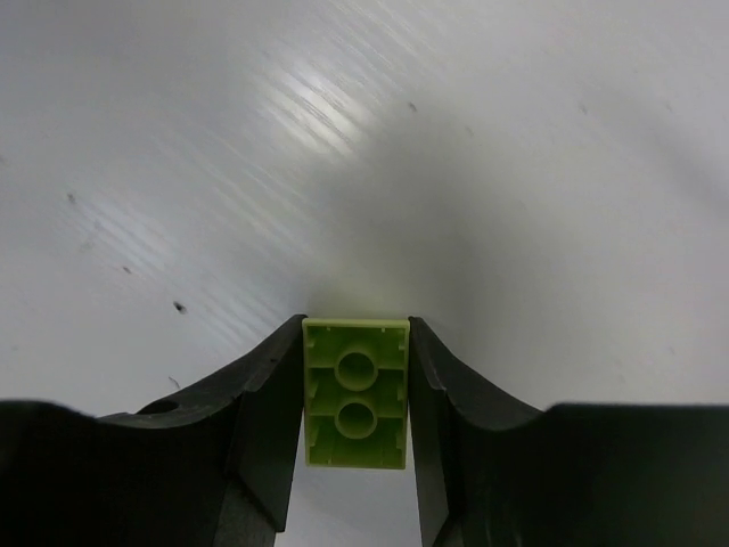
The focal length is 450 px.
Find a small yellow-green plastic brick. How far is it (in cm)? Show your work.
Location: (355, 358)
Endpoints: (353, 466), (356, 320)
Size in the image = √((356 − 353)² + (466 − 320)²) = 146 px
Physical size ≈ 4.4 cm
Distance = focal length × physical size / size in the image = 450 × 4.4 / 146 = 13.6 cm
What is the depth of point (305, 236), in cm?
14.7
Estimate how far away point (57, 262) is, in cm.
14.7
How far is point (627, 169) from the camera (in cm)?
14.3
